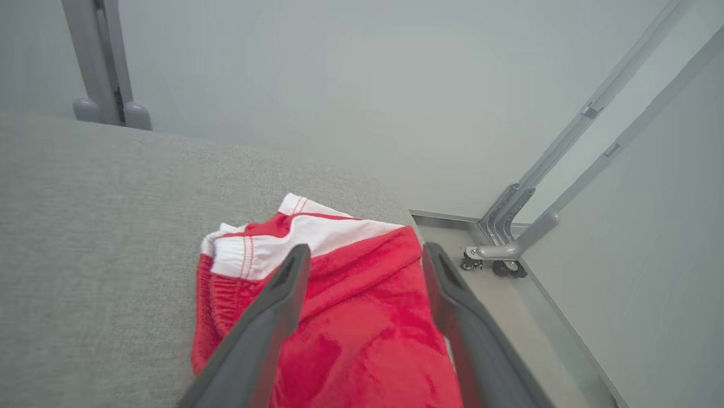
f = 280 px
Q: Please tell me the depth of the spot at pixel (408, 23) as seen from the camera. I need it in cm. Answer in JSON.
A: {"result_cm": 48.1}
Q: checking depth order, the garment near (350, 317) or the spot at pixel (473, 348) nearer the camera? Answer in JSON.
A: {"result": "spot at pixel (473, 348)"}
Q: Estimate the distance from the camera to the spot at pixel (398, 66). I need it in cm. Answer in JSON.
A: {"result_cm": 52.9}
Q: Does the gap between the lens and the spot at pixel (395, 30) exceed 20 centimeters? Answer in JSON.
A: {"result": true}
Q: I want the one farther from the camera, the spot at pixel (573, 179) or the spot at pixel (501, 237). Answer in JSON.
A: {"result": "spot at pixel (501, 237)"}
Q: Not the pixel distance, the real one: how far is the garment near (350, 317) from the spot at pixel (573, 179)? I need it in cm. Answer in JSON.
A: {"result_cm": 85.6}
